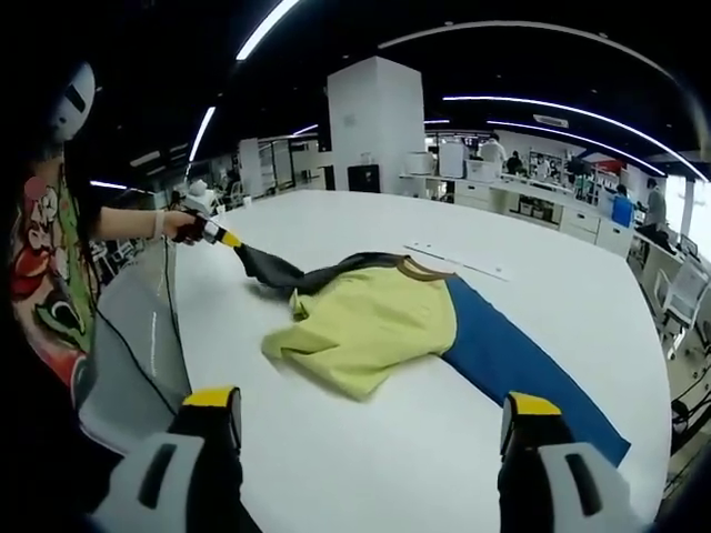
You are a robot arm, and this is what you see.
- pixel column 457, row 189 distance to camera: 219 centimetres
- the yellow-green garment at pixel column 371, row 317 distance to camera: 36 centimetres
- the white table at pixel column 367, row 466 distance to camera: 17 centimetres
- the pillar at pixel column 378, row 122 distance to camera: 243 centimetres
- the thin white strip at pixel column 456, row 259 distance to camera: 54 centimetres
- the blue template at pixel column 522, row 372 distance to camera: 24 centimetres
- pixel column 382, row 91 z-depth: 223 centimetres
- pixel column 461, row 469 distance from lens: 16 centimetres
